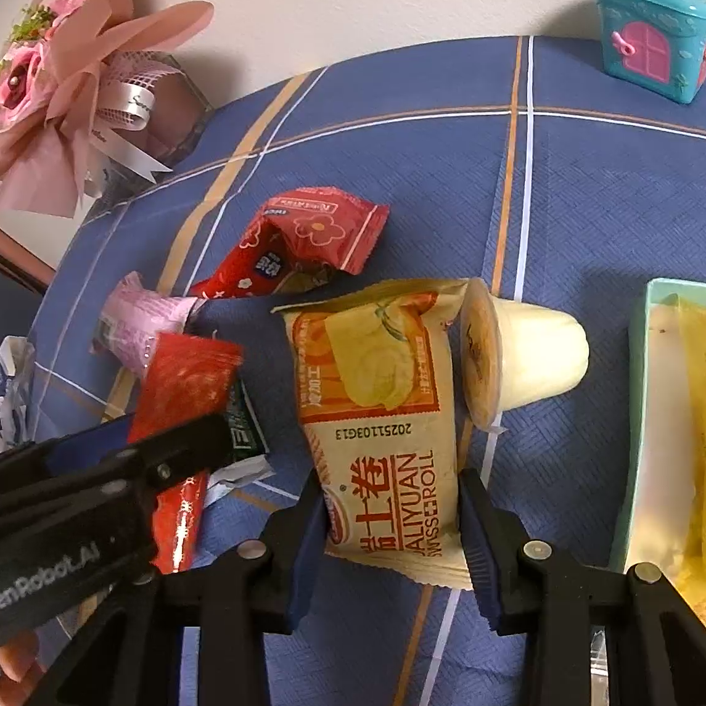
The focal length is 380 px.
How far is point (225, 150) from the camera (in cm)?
28.3
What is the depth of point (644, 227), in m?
0.13
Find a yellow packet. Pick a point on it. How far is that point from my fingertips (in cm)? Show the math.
Where the fingertips would meet: at (392, 483), depth: about 12.9 cm
Yellow packet: at (370, 352), depth: about 10.7 cm
Ahead = object depth - fingertip depth = 10.7 - 12.9 = -2.2 cm
Right of the fingertips: about -0.6 cm
Down from the fingertips: about -4.4 cm
Straight-line distance = sqrt(ahead^2 + right^2 + down^2) = sqrt((-2.2)^2 + (-0.6)^2 + (-4.4)^2) = 5.0 cm
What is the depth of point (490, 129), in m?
0.17
